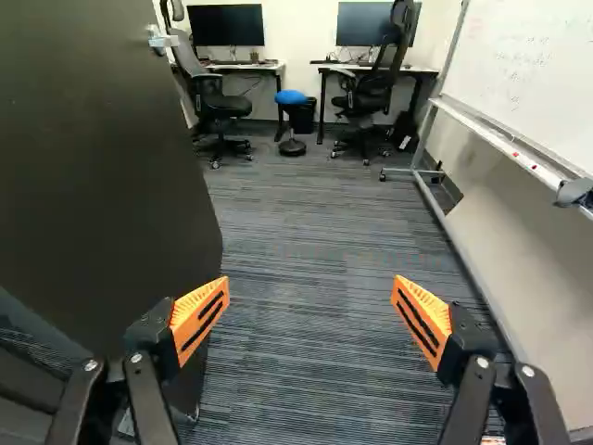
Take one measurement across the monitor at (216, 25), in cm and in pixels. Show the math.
Physical span ~ 78.6 cm
Edges: (191, 25), (262, 25)
Span in the image = 262 - 191 = 71 px
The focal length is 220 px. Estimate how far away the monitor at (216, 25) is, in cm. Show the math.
Distance = focal length * physical span / span in the image = 220 * 78.6 / 71 = 243.5 cm
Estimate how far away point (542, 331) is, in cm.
82.4
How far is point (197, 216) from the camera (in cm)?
96.0
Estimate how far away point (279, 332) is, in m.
1.007
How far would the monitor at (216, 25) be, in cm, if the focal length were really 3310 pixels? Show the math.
Distance = focal length * physical span / span in the image = 3310 * 78.6 / 71 = 3664.3 cm
